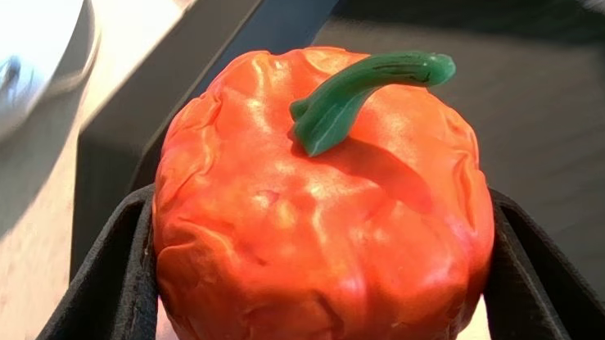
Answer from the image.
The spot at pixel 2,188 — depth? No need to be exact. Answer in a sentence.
From the viewpoint of this photo, the spot at pixel 2,188 is 19 cm away.
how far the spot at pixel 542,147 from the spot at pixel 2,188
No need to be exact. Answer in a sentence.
The actual distance between the spot at pixel 542,147 and the spot at pixel 2,188 is close to 21 cm.
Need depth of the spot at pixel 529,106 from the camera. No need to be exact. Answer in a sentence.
From where the picture was taken, the spot at pixel 529,106 is about 22 cm away.
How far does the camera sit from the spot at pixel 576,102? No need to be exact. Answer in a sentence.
In this image, the depth of the spot at pixel 576,102 is roughly 23 cm.
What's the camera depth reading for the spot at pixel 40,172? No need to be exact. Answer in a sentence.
The camera sees the spot at pixel 40,172 at a depth of 20 cm.
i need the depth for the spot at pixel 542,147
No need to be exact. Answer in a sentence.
The range from the camera to the spot at pixel 542,147 is 21 cm.
